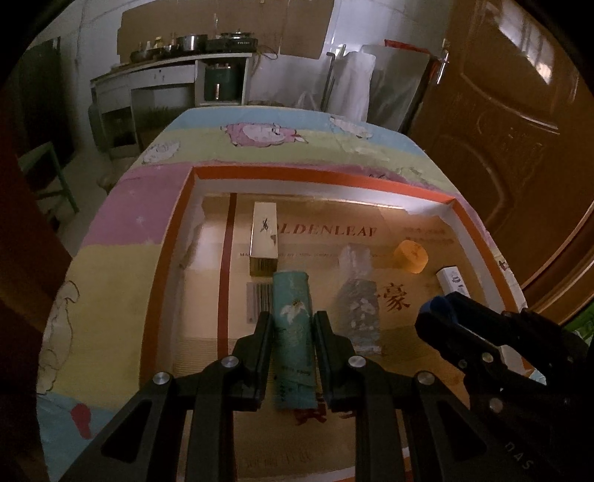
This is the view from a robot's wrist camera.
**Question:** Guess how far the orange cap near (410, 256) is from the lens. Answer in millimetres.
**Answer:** 174 mm

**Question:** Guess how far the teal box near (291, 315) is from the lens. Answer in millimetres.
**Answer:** 121 mm

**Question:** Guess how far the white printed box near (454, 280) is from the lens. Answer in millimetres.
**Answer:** 167 mm

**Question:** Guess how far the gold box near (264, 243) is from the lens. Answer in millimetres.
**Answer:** 149 mm

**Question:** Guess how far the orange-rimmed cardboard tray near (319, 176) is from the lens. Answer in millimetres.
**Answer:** 200 mm

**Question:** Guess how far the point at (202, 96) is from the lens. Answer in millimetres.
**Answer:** 1168 mm

